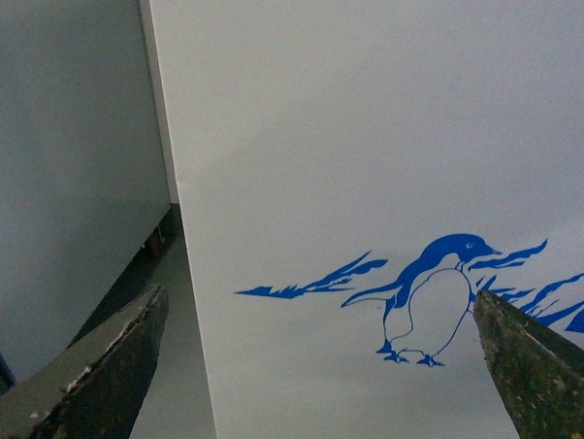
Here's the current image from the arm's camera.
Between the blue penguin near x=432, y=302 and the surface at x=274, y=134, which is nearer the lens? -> surface at x=274, y=134
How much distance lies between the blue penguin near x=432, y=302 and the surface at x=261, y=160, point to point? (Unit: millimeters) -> 162
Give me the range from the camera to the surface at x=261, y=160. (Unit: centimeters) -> 24.5
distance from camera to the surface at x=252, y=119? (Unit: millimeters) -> 232
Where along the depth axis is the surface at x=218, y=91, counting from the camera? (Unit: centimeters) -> 22.5
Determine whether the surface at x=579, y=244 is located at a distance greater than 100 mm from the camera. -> Yes.
